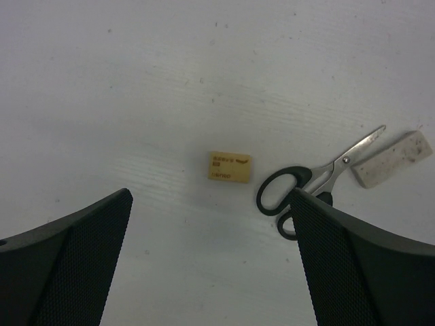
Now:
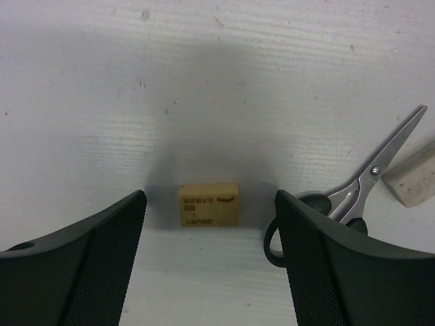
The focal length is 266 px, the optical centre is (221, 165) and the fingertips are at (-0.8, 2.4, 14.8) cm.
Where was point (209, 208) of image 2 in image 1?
[229, 166]
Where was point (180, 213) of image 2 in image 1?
[209, 167]
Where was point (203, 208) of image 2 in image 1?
[225, 165]
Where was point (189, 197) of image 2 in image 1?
[217, 156]
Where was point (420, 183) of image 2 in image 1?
[374, 169]
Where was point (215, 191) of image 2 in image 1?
[235, 156]
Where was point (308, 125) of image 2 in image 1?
[302, 121]
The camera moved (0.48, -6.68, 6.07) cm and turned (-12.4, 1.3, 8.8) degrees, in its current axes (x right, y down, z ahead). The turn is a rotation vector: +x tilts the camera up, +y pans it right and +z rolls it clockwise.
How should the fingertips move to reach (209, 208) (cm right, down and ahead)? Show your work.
In image 1: (229, 166)
Lens distortion: small
Without the rotation = (229, 166) rotated by (12.4, -1.3, -8.8) degrees = (219, 107)
Parallax in y = 107 - 208 = -101 px
Pixels from centre = 107 - 165 = -58 px
Depth = (focal length × move down - pixels from centre × move ahead) / parallax = (266 × (-6.68) - (-58) × 6.07) / (-101) = (-1776.88 - (-352.06)) / (-101) = -1424.82 / (-101) = 14.1 cm
Right of the camera = (x - centre x) × depth / focal length = (209 - 221) × 14.1 / 266 = -0.6 cm
Down from the camera = (y - centre y) × depth / focal length = (208 - 165) × 14.1 / 266 = 2.3 cm
From the fingertips = (right, down, depth) - fingertips = (-0.6, 2.3, 14.1) - (-0.8, 2.4, 14.8) = (0.2, -0.1, -0.7) cm
Would closing now pinch that exact spot? yes
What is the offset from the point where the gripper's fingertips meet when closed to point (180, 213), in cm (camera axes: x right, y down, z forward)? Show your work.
In image 1: (209, 167)
Lens distortion: small
Without the rotation = (209, 167) rotated by (12.4, -1.3, -8.8) degrees = (199, 111)
Parallax in y = 111 - 213 = -102 px
Pixels from centre = 111 - 165 = -54 px
Depth = (focal length × move down - pixels from centre × move ahead) / parallax = (266 × (-6.68) - (-54) × 6.07) / (-102) = (-1776.88 - (-327.78)) / (-102) = -1449.1 / (-102) = 14.2 cm
Right of the camera = (x - centre x) × depth / focal length = (180 - 221) × 14.2 / 266 = -2.2 cm
Down from the camera = (y - centre y) × depth / focal length = (213 - 165) × 14.2 / 266 = 2.6 cm
From the fingertips = (right, down, depth) - fingertips = (-2.2, 2.6, 14.2) - (-0.8, 2.4, 14.8) = (-1.4, 0.2, -0.6) cm
Would closing now pinch that exact spot? yes
